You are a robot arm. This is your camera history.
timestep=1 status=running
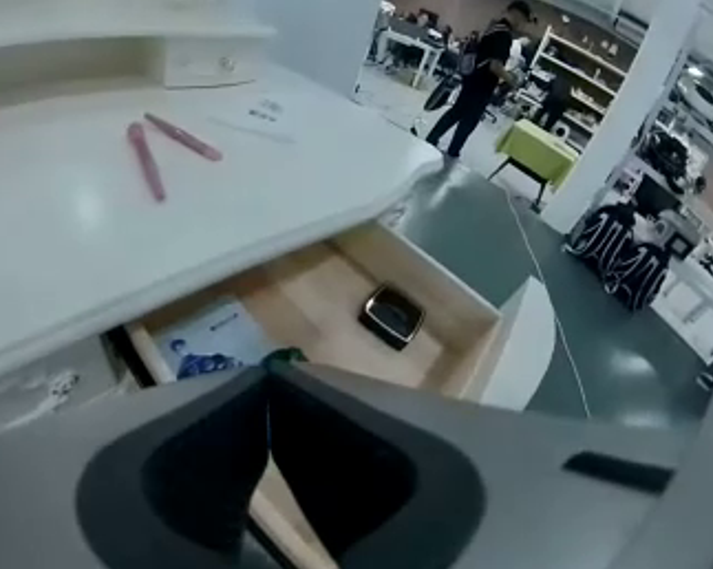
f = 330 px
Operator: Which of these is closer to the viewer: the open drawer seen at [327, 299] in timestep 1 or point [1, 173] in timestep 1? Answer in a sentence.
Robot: From the camera's viewpoint, the closer of the open drawer seen at [327, 299] in timestep 1 and point [1, 173] in timestep 1 is point [1, 173] in timestep 1.
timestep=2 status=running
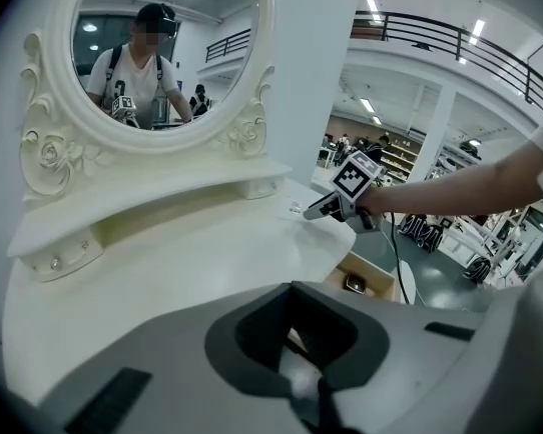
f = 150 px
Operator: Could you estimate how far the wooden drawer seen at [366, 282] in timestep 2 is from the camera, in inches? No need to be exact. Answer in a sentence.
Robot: The distance from the camera to the wooden drawer seen at [366, 282] in timestep 2 is 16 inches.
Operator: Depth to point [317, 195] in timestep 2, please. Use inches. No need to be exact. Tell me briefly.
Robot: Point [317, 195] in timestep 2 sits 23 inches from the camera.
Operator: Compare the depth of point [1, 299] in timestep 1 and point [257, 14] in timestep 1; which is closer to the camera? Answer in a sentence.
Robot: Comparing how far point [1, 299] in timestep 1 and point [257, 14] in timestep 1 are from the camera, the nearer is point [1, 299] in timestep 1.
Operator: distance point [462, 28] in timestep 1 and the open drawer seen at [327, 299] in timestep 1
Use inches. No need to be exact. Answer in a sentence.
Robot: The distance from point [462, 28] in timestep 1 to the open drawer seen at [327, 299] in timestep 1 is 227 inches.
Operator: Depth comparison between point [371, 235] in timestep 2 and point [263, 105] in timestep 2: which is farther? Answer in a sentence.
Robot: Comparing how far point [371, 235] in timestep 2 and point [263, 105] in timestep 2 are from the camera, the farther is point [371, 235] in timestep 2.
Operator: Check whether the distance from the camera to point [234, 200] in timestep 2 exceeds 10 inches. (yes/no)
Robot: yes
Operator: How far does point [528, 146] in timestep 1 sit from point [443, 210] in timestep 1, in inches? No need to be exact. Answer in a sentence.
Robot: The real-world distance between point [443, 210] in timestep 1 and point [528, 146] in timestep 1 is approximately 56 inches.
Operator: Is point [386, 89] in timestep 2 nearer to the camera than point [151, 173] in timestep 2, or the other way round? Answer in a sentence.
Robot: Of point [151, 173] in timestep 2 and point [386, 89] in timestep 2, the shallower in depth is point [151, 173] in timestep 2.
